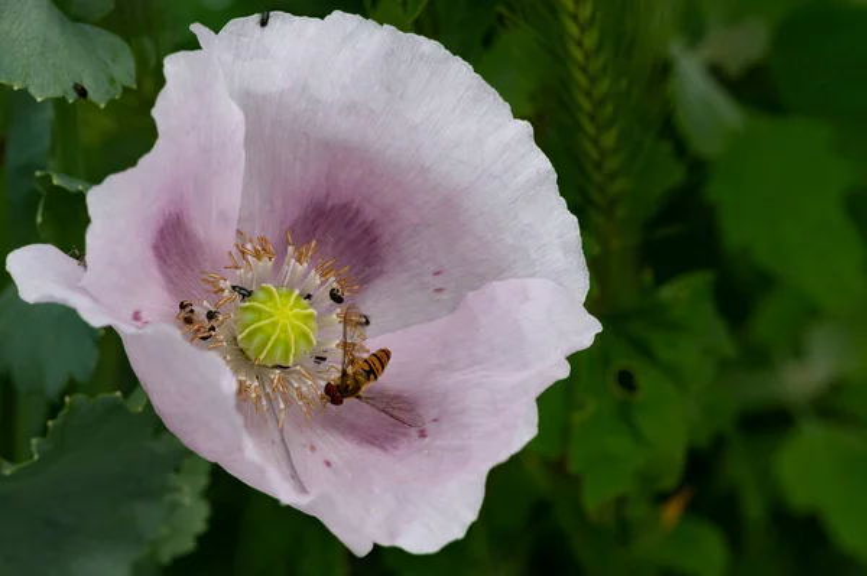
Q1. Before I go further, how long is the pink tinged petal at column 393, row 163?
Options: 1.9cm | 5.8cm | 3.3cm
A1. 5.8cm

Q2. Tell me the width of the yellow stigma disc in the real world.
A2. 1.1cm

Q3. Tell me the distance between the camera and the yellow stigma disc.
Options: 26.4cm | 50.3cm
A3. 26.4cm

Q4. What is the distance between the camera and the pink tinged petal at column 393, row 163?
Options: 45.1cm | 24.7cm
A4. 24.7cm

